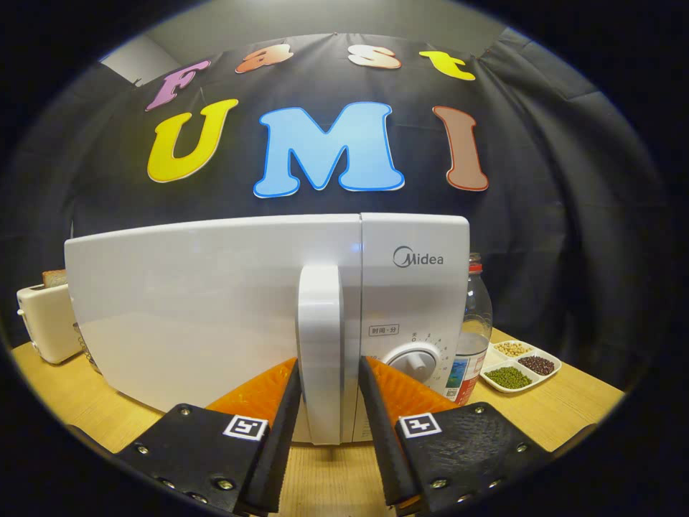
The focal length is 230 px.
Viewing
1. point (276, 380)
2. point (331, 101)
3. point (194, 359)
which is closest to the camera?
point (276, 380)

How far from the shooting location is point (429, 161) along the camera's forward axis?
495 millimetres

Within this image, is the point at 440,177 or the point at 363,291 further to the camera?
the point at 440,177

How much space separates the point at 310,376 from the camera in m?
0.103

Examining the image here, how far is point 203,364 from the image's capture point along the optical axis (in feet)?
0.411

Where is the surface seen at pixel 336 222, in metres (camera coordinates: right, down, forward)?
(-0.004, -0.022, 0.124)

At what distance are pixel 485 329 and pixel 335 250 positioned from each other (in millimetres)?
156

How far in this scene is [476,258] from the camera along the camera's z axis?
0.186m

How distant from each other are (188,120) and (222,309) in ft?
2.416

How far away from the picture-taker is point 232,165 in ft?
1.575

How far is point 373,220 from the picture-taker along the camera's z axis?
0.409 feet

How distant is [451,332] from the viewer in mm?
136

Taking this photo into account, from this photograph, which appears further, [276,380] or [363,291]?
[363,291]

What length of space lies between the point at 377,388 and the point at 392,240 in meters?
0.088

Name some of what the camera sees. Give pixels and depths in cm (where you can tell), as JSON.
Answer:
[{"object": "table", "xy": [556, 416]}, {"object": "shut microwave", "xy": [212, 316], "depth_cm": 12.3}]

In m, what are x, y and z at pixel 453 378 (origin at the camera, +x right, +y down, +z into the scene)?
(0.100, 0.120, 0.168)

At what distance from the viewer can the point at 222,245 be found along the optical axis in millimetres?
120

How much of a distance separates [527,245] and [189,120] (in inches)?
42.02
